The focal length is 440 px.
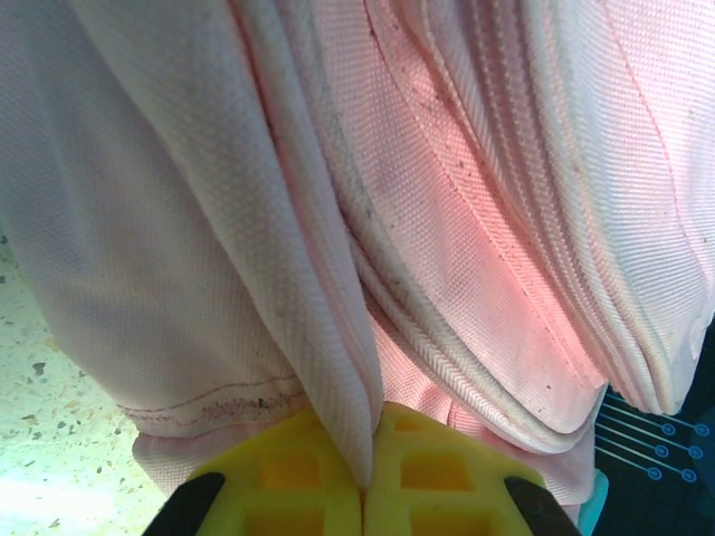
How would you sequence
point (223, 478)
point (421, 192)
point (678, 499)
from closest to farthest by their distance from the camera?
point (223, 478) < point (421, 192) < point (678, 499)

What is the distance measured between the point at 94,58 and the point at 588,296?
0.348 feet

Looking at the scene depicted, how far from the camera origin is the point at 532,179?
3.34 inches

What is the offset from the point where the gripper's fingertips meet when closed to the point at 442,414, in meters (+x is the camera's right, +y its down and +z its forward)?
(0.021, 0.004, 0.018)

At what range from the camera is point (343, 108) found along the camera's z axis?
71 millimetres

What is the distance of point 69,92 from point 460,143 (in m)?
0.068

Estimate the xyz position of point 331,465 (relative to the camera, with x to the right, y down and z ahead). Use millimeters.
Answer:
(-4, 30, 66)

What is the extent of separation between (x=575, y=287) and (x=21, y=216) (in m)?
0.114

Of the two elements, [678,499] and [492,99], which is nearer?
[492,99]

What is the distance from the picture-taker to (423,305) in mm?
86

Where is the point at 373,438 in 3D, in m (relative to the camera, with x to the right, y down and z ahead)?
(0.003, 0.029, 0.073)

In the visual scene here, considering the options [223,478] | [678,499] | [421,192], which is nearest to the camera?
[223,478]

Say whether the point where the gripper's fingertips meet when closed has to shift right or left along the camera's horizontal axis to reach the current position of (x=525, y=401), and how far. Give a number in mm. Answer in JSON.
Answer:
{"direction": "right", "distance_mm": 41}

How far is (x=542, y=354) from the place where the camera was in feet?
0.365

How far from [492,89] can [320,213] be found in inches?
1.58

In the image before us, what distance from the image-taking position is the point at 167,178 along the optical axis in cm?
7.1

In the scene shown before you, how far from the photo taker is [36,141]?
2.95 inches

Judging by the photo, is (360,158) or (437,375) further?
(437,375)

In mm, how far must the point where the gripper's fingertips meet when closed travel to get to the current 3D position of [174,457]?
43

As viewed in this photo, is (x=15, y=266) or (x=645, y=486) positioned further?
(x=645, y=486)

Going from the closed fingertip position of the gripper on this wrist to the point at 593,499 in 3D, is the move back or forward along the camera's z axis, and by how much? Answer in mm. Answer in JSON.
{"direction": "forward", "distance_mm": 525}

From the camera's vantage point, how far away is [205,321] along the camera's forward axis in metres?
0.082

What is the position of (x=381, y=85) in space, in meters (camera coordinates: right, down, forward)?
(0.004, -0.032, 0.076)

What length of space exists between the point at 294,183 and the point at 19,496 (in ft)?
0.359

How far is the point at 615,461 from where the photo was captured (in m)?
0.703

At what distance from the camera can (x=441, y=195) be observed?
0.287ft

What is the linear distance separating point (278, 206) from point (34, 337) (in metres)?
0.081
